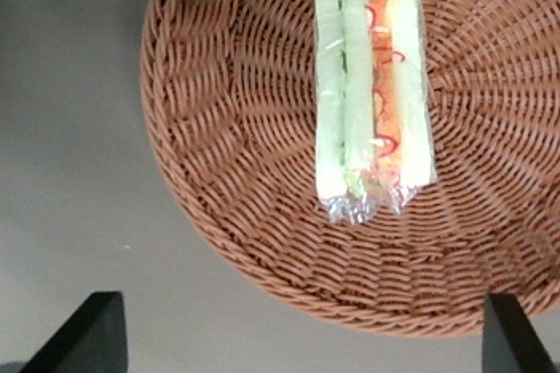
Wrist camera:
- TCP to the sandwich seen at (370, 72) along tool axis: 129 millimeters.
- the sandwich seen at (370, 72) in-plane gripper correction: Right by 20 millimeters, up by 46 millimeters.
